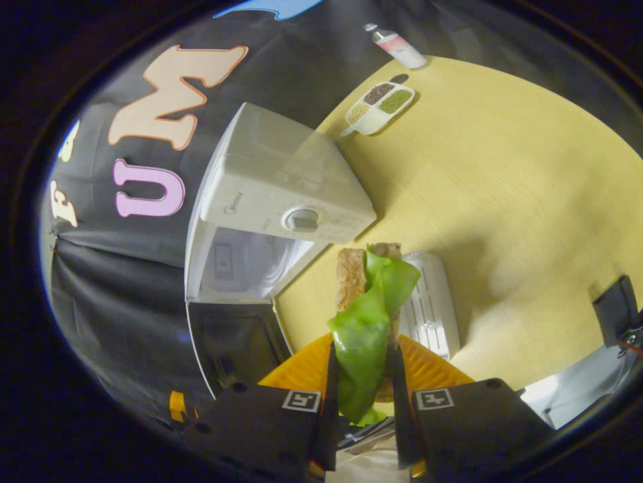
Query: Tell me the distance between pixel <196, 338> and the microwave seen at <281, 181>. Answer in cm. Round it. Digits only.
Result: 40
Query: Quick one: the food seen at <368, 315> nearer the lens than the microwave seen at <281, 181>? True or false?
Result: true
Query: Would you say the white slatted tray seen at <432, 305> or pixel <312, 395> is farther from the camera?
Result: white slatted tray seen at <432, 305>
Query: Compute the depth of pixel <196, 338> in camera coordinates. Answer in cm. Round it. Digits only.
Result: 36
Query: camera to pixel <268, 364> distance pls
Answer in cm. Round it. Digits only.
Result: 40
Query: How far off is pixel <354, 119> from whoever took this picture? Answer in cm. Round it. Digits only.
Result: 40
